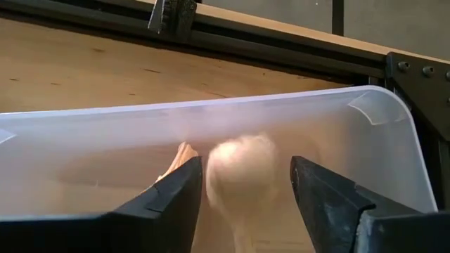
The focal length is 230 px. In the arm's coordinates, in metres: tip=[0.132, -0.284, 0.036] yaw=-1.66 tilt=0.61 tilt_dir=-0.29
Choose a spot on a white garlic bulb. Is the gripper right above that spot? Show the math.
White garlic bulb: pixel (242, 176)
Going straight down, the gripper lands at: (238, 169)
Offset right in the picture ~ 0.003 m
Offset up in the picture ~ -0.004 m
Picture right, in the arm's axes = (cos(yaw), sin(yaw)) = (cos(-1.66), sin(-1.66)) = (-0.089, -0.996)
Picture up, in the arm's axes = (-sin(yaw), cos(yaw)) = (0.996, -0.089)
Move = offset right * picture right + offset up * picture up = 0.003 * (-0.089, -0.996) + (-0.004) * (0.996, -0.089) = (-0.004, -0.003) m
Target = tip + move = (0.132, -0.284) + (-0.004, -0.003) = (0.128, -0.287) m
Distance to move = sqrt((-0.004)**2 + (-0.003)**2) = 0.005 m
Lined up (within 0.02 m)? 0.005 < 0.02, so yes
